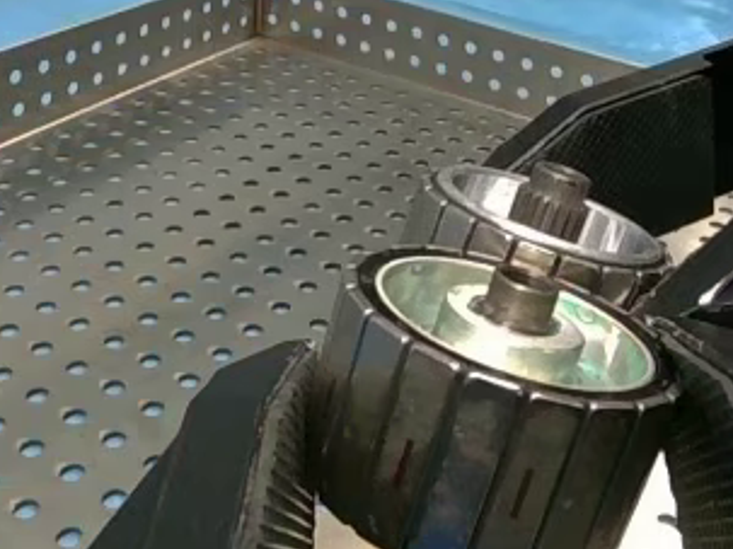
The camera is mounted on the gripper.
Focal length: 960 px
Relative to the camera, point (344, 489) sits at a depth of 9.1 cm.
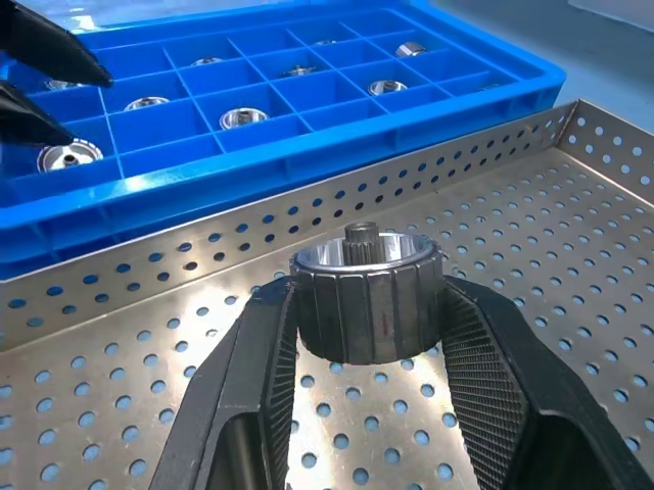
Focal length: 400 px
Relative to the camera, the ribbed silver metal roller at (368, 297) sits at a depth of 8.1 cm.
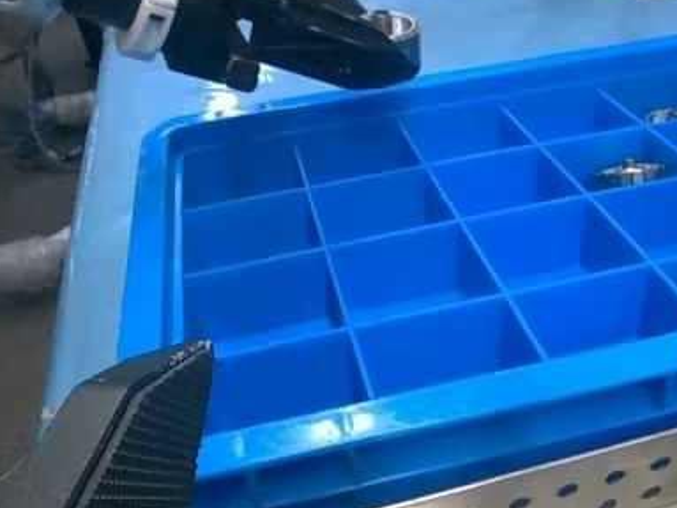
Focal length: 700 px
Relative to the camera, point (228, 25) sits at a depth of 28.5 cm.
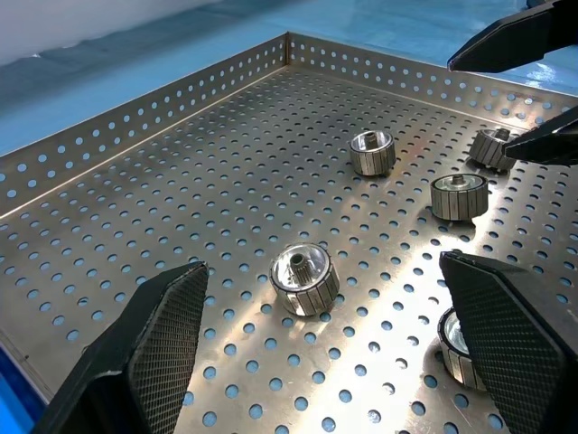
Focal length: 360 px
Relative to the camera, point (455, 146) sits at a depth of 34.1 cm.
